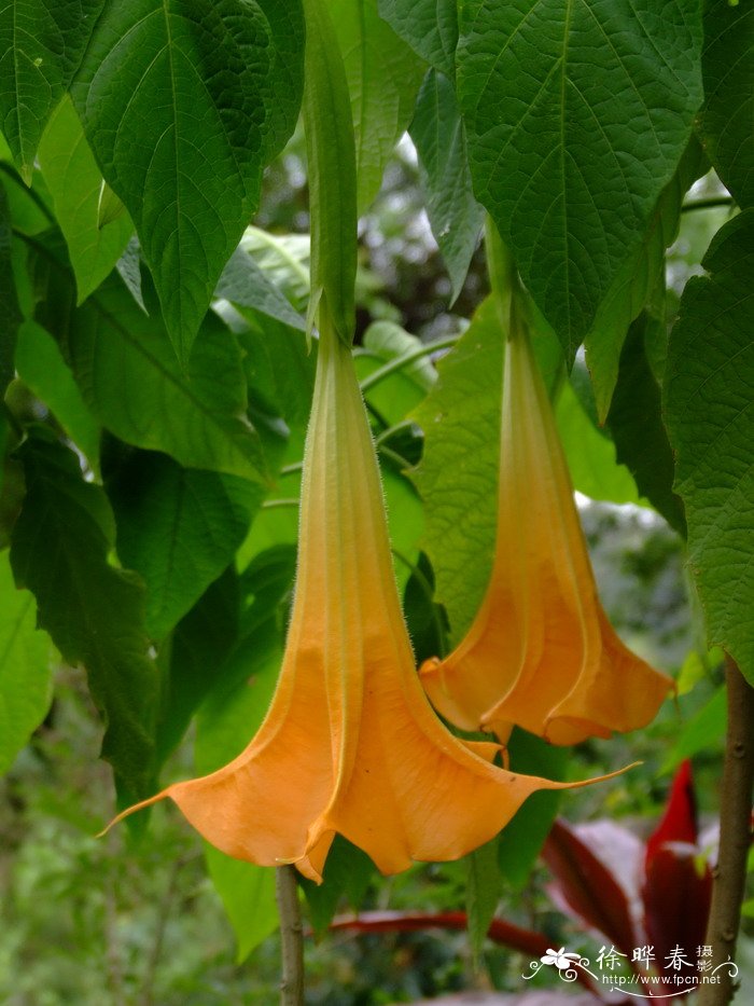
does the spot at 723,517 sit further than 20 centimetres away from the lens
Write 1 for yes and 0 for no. 1
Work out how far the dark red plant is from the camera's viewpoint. Somewhere near 112.5 centimetres.
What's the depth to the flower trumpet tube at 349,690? I'd say 54.9 centimetres.
